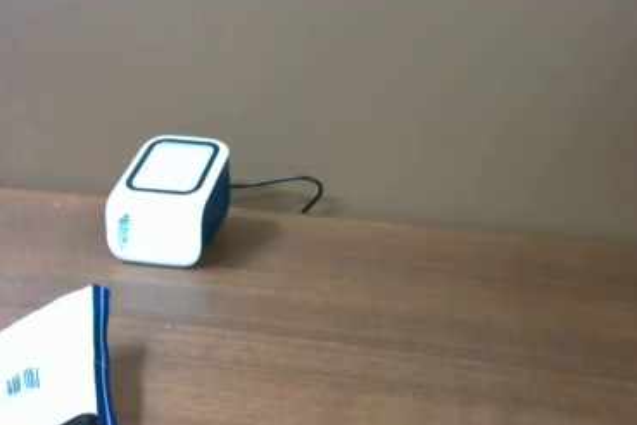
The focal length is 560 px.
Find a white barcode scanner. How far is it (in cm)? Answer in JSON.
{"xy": [168, 204], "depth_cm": 49.2}
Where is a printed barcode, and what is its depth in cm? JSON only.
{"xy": [26, 379], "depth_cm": 30.4}
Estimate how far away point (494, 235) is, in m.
0.612
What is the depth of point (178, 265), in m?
0.509
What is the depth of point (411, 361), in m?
0.407
